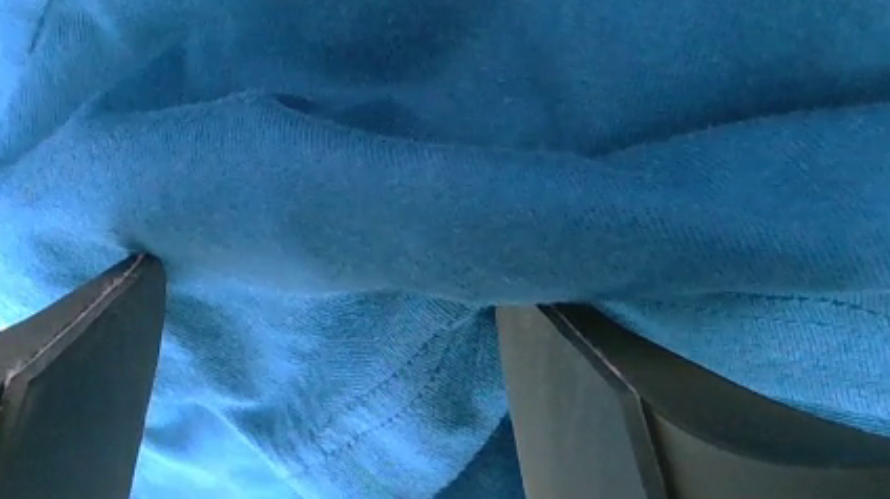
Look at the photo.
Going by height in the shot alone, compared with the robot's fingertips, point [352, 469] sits lower.
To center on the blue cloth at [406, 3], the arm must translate right.
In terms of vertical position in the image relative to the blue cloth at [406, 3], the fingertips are further down.
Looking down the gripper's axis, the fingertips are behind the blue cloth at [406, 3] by 2 centimeters.
